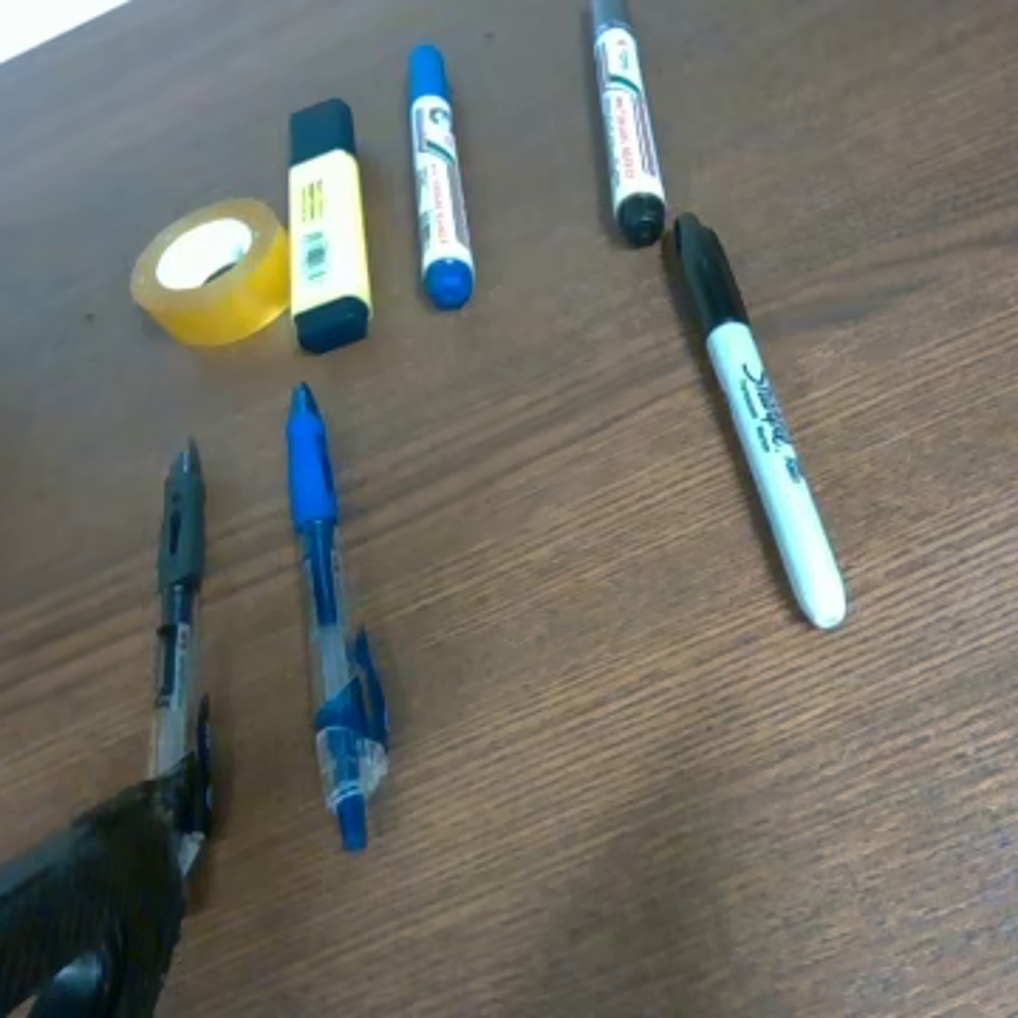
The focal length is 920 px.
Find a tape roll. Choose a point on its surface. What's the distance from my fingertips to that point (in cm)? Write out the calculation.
Where the fingertips would meet: pixel (628, 842), depth ≈ 9.5 cm
Tape roll: pixel (207, 278), depth ≈ 30.9 cm
Ahead = object depth - fingertip depth = 30.9 - 9.5 = 21.4 cm
Right of the fingertips ≈ -14.3 cm
Down from the fingertips ≈ -11.2 cm
Straight-line distance = √(ahead² + right² + down²) = √(21.4² + (-14.3)² + (-11.2)²) = 28.1 cm
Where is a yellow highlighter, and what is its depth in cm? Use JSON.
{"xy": [329, 281], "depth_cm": 29.2}
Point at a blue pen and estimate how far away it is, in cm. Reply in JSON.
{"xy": [346, 682], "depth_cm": 21.9}
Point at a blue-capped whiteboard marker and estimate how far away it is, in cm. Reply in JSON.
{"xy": [448, 264], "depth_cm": 28.4}
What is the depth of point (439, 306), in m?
0.29
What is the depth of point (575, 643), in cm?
21.8
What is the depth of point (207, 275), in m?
0.31
